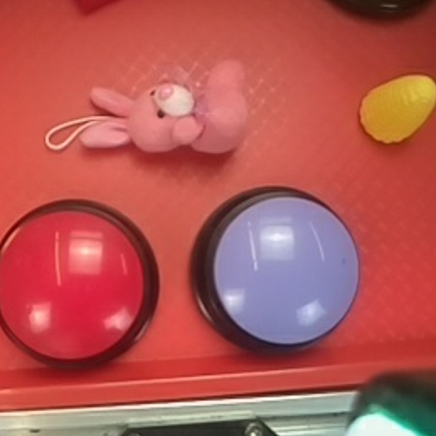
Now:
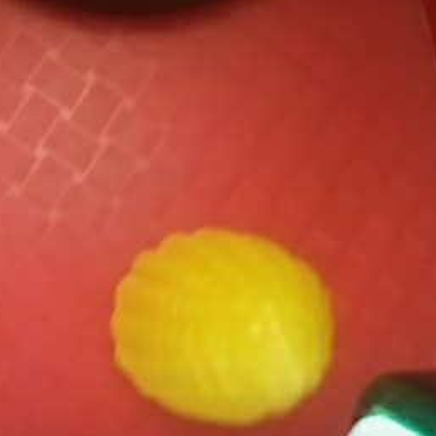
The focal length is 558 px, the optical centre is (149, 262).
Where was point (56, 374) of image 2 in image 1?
[339, 137]
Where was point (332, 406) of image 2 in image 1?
[430, 167]
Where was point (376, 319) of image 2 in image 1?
out of view
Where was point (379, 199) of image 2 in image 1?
out of view
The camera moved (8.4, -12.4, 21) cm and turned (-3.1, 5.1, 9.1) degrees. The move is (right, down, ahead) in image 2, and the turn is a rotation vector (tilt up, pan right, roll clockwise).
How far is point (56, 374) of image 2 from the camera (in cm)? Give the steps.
In image 1: (339, 137)
Lens distortion: small
With the camera's turn undone = (339, 137) rotated by (3.1, -5.1, -9.1) degrees = (264, 84)
Parallax in y = 84 - 374 = -290 px
Pixels from centre = 84 - 262 = -178 px
Depth = (focal length * move down - pixels from centre * move ahead) / parallax = (558 * (-12.4) - (-178) * 21) / (-290) = (-6919.2 - (-3738)) / (-290) = -3181.2 / (-290) = 11.0 cm
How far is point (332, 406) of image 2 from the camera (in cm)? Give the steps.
In image 1: (430, 167)
Lens distortion: too large to triangulate
Depth ≈ 11.3 cm
